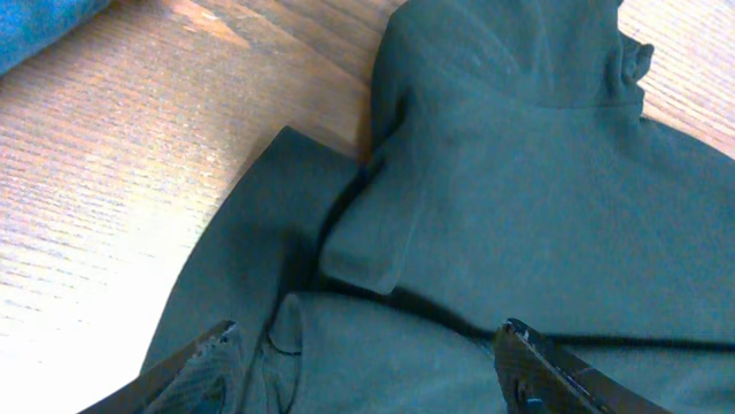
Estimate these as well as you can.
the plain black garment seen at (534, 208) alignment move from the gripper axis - 11.3 centimetres to the right; 4.0 centimetres down
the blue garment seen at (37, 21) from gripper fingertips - 15.1 centimetres
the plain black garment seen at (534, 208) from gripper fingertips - 19.7 centimetres
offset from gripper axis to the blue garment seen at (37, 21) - 11.2 centimetres to the left; 7.4 centimetres up
